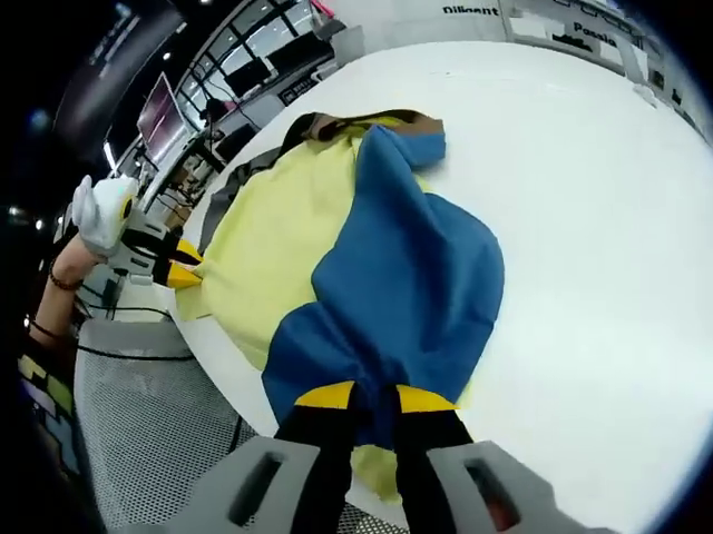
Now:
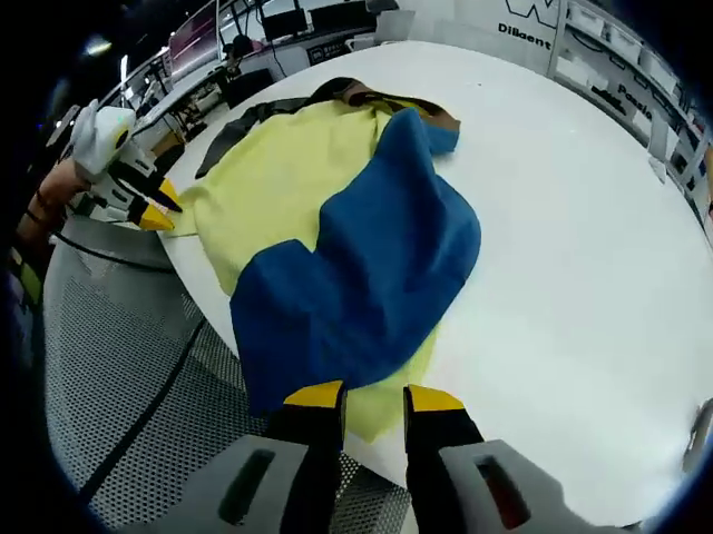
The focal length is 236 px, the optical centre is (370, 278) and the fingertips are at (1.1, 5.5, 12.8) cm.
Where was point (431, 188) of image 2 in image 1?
[422, 215]
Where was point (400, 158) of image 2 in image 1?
[380, 187]
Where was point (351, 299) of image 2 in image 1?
[375, 371]
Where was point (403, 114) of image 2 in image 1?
[370, 134]
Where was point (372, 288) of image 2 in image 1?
[387, 355]
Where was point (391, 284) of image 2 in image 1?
[407, 346]
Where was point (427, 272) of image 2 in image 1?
[446, 323]
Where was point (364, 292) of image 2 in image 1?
[379, 363]
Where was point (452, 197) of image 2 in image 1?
[456, 217]
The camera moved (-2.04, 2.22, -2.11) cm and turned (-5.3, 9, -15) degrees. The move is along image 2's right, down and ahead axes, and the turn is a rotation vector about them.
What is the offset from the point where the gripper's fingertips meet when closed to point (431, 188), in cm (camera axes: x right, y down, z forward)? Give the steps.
Same point in image 1: (422, 215)
Lens distortion: too large to triangulate
Depth by eye: about 14.8 cm
Right of the camera: about 4.2 cm
Down from the camera: about -6.1 cm
From the fingertips = (right, down, depth) - fingertips = (4.2, -6.1, 14.8) - (1.1, 5.5, 12.8) = (3.1, -11.6, 2.0) cm
Would closing now pinch that exact spot? no
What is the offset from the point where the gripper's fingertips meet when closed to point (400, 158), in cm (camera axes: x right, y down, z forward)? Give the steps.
Same point in image 1: (380, 187)
Lens distortion: small
Corrected for the turn = (380, 187) rotated by (5.3, -9, 15) degrees = (370, 162)
Shift in x = 370 - 400 = -30 px
Pixels from centre = 370 - 370 = 0 px
Depth = (focal length * move right - pixels from centre * move ahead) / shift = (236 * (-2.04) - 0 * (-2.11)) / (-30) = (-481.44 - 0) / (-30) = -481.44 / (-30) = 16.0 cm
Right of the camera: about 2.3 cm
Down from the camera: about -9.0 cm
From the fingertips = (right, down, depth) - fingertips = (2.3, -9.0, 16.0) - (1.1, 5.5, 12.8) = (1.2, -14.5, 3.2) cm
Would closing now pinch that exact spot? no
